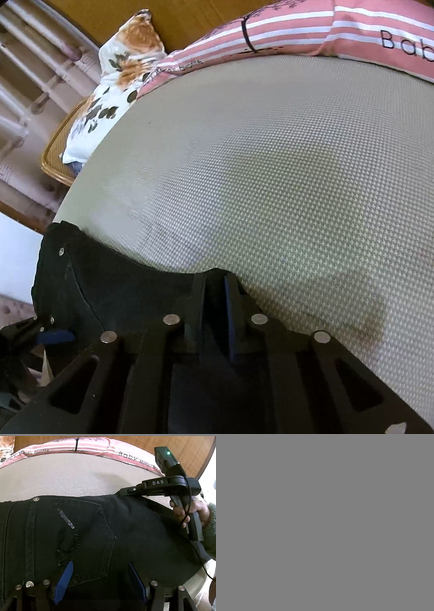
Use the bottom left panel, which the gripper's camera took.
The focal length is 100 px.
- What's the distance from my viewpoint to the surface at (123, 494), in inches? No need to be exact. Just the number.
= 8
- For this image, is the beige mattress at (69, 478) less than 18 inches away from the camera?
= Yep
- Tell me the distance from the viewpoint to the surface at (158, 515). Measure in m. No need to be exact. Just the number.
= 0.21
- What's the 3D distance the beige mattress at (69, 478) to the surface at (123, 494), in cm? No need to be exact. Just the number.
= 14
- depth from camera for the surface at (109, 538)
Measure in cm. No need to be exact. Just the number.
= 14
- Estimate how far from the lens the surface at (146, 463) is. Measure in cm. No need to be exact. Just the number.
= 43
